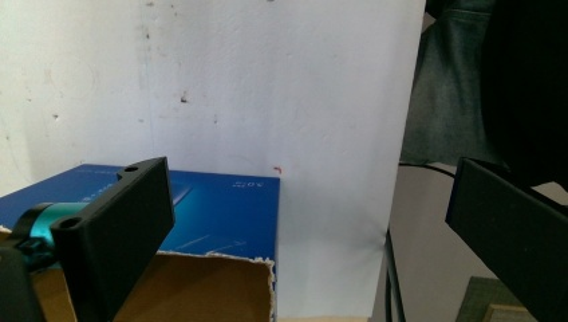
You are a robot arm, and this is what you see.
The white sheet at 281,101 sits 33 cm from the camera.
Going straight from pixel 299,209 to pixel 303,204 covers 1 cm.
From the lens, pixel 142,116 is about 34 cm away.
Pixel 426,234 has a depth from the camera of 107 cm.
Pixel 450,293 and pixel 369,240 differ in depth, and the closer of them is pixel 369,240.
